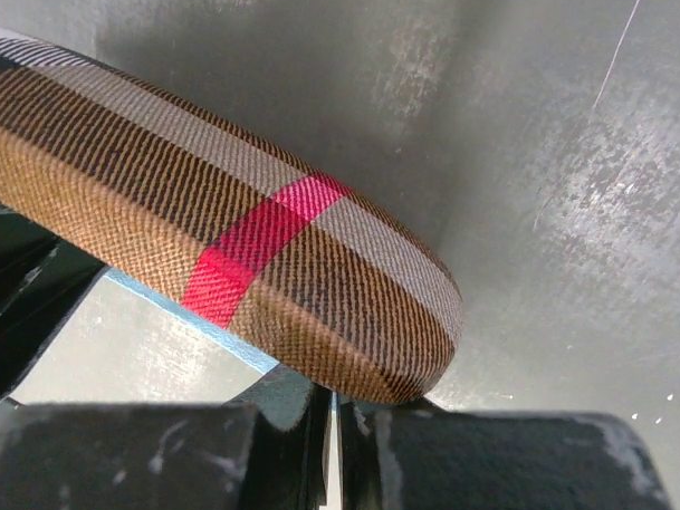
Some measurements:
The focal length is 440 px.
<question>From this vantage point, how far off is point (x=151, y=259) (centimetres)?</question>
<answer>7.8 centimetres.</answer>
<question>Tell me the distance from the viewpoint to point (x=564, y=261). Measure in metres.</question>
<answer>0.131 metres.</answer>
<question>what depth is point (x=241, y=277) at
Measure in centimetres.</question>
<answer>7.5 centimetres.</answer>
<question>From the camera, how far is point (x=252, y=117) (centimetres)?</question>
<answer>14.4 centimetres.</answer>
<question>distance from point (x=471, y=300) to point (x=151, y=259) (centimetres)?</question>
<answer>10.4 centimetres.</answer>
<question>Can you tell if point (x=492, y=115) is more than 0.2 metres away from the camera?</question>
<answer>No.</answer>
